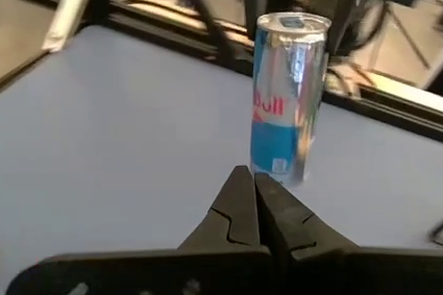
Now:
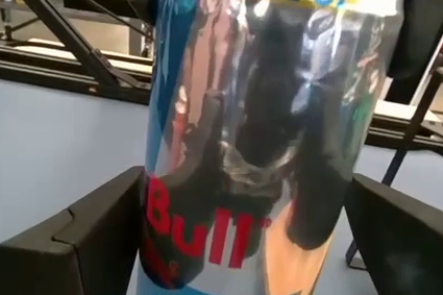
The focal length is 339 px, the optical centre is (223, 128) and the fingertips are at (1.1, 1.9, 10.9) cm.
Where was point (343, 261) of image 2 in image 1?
[429, 235]
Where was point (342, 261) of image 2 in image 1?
[428, 235]
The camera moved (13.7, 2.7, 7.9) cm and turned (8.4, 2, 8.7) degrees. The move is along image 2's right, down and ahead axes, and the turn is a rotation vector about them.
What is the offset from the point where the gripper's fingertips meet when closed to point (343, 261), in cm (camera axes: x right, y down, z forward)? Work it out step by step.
In image 1: (429, 235)
Lens distortion: small
Corrected for the turn = (429, 235) rotated by (-8.4, -2, -8.7) degrees = (441, 256)
Parallax in x = 441 - 343 = 98 px
Pixels from centre = 441 - 223 = 218 px
Depth = (focal length * move right - pixels from centre * move ahead) / parallax = (339 * 13.7 - 218 * 7.9) / 98 = (4644.3 - 1722.2) / 98 = 2922.1 / 98 = 29.8 cm
Right of the camera = (x - centre x) * depth / focal length = (343 - 223) * 29.8 / 339 = 10.5 cm
Down from the camera = (y - centre y) * depth / focal length = (261 - 128) * 29.8 / 339 = 11.7 cm
Offset = (right, down, depth) - fingertips = (10.5, 11.7, 29.8) - (1.1, 1.9, 10.9) = (9.4, 9.8, 18.9) cm
Between the fingers? no
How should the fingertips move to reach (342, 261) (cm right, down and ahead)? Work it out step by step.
In image 1: (428, 235)
Lens distortion: small
Corrected for the turn = (428, 235) rotated by (-8.4, -2, -8.7) degrees = (440, 256)
Parallax in x = 440 - 342 = 98 px
Pixels from centre = 440 - 223 = 217 px
Depth = (focal length * move right - pixels from centre * move ahead) / parallax = (339 * 13.7 - 217 * 7.9) / 98 = (4644.3 - 1714.3) / 98 = 2930 / 98 = 29.9 cm
Right of the camera = (x - centre x) * depth / focal length = (342 - 223) * 29.9 / 339 = 10.5 cm
Down from the camera = (y - centre y) * depth / focal length = (261 - 128) * 29.9 / 339 = 11.7 cm
Offset = (right, down, depth) - fingertips = (10.5, 11.7, 29.9) - (1.1, 1.9, 10.9) = (9.4, 9.8, 19.0) cm
Between the fingers? no
